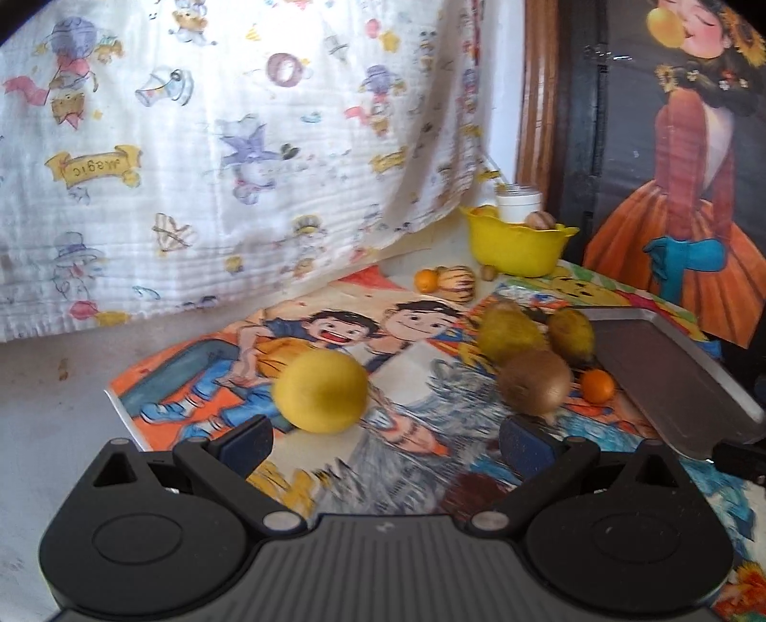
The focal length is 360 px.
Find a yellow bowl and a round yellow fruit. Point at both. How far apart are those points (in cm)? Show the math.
Yellow bowl: pixel (514, 249), depth: about 54.2 cm
Round yellow fruit: pixel (320, 392), depth: about 21.0 cm
Difference in the image plane: about 30.2 cm
Depth difference = 54.2 - 21.0 = 33.2 cm
Distance = sqrt(difference in the image plane^2 + depth difference^2) = sqrt(30.2^2 + 33.2^2) = 44.9 cm
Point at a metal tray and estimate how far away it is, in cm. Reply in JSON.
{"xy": [687, 396], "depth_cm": 28.0}
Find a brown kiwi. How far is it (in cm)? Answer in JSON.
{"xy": [535, 381], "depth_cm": 24.6}
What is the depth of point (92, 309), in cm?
19.5
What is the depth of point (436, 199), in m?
0.521
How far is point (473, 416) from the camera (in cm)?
25.4
